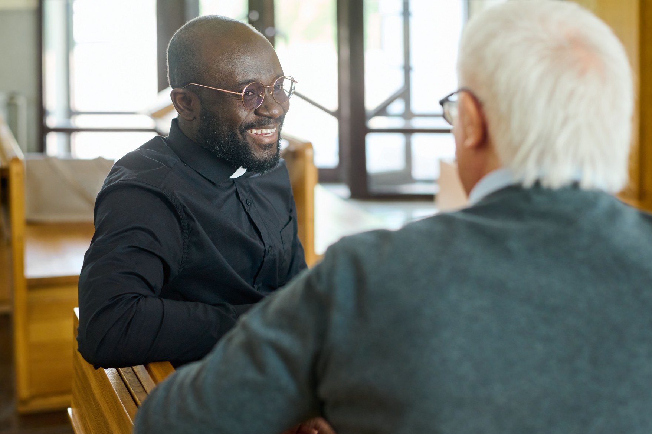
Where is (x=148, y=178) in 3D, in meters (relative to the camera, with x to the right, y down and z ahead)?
(-0.31, -0.07, 1.25)

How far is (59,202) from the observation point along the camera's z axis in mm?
3155

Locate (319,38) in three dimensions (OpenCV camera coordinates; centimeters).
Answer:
(-6, -165, 665)

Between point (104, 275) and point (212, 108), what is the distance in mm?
401

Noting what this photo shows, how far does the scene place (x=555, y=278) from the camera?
627 mm

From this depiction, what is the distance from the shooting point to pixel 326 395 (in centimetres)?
66

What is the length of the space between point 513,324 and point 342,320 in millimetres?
145

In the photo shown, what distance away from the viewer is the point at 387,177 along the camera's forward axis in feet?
20.0

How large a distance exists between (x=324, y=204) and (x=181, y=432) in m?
4.35

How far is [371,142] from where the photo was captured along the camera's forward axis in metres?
6.03

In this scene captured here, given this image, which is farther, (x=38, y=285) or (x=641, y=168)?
(x=641, y=168)

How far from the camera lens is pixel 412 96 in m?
5.99

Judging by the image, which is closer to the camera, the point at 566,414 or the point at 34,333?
the point at 566,414

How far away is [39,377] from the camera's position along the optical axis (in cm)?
243

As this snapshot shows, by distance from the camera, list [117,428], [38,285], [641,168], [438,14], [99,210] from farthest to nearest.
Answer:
[438,14], [641,168], [38,285], [99,210], [117,428]

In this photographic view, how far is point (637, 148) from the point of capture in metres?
4.02

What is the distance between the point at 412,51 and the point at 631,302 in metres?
5.50

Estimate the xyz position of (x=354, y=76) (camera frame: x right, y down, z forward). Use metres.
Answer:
(0.24, -1.17, 6.00)

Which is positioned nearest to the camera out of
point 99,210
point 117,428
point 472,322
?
point 472,322

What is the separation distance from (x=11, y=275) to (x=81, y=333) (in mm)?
1423

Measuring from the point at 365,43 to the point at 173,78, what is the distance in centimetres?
467

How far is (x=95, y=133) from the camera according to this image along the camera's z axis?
6.43 meters

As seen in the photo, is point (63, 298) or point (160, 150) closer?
point (160, 150)
